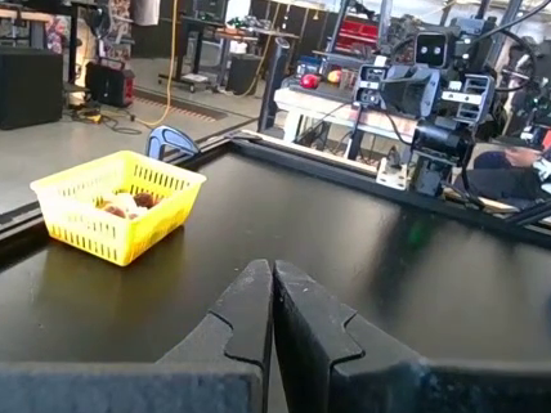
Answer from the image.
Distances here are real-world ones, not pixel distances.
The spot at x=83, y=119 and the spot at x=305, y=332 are 386.4 cm apart.
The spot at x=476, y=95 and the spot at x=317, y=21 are 388.9 cm apart.
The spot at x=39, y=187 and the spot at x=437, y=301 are 39.7 cm apart.
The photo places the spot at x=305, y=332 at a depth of 7.5 cm.
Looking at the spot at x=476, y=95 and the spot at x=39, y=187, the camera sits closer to the spot at x=39, y=187.
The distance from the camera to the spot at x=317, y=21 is 404.4 cm.
